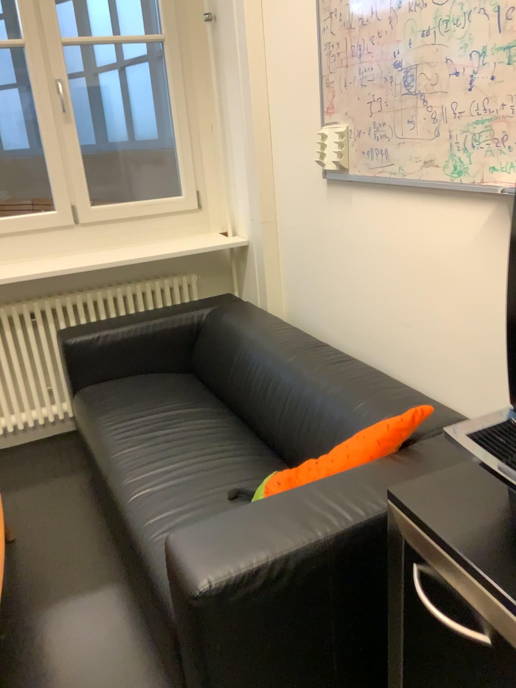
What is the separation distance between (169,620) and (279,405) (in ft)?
2.43

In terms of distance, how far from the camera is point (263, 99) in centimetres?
226

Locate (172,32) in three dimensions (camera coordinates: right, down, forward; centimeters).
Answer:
(-40, -144, 271)

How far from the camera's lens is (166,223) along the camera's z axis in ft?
9.61

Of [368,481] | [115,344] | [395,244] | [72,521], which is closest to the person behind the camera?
[368,481]

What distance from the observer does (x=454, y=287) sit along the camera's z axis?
148cm

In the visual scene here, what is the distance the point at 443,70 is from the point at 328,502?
102cm

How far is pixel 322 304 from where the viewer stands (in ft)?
7.17

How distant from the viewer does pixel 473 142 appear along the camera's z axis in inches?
50.7

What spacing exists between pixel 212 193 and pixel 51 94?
0.85 m

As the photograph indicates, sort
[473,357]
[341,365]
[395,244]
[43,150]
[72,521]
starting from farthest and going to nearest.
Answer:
[43,150]
[72,521]
[341,365]
[395,244]
[473,357]

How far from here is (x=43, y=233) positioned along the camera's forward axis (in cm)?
271

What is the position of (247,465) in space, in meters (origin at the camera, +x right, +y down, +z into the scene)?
(-0.03, 0.41, 1.81)

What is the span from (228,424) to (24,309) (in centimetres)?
116

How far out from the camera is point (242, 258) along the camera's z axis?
120 inches

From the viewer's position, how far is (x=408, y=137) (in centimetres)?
150

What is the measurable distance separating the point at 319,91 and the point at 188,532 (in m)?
1.42

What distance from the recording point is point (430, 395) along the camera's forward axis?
1.66 metres

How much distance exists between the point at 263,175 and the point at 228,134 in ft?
1.59

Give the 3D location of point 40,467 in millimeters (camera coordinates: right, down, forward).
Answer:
(-1006, 609, 2664)

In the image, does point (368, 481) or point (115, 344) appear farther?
point (115, 344)

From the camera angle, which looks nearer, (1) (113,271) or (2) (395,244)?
(2) (395,244)

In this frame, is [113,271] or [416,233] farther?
[113,271]
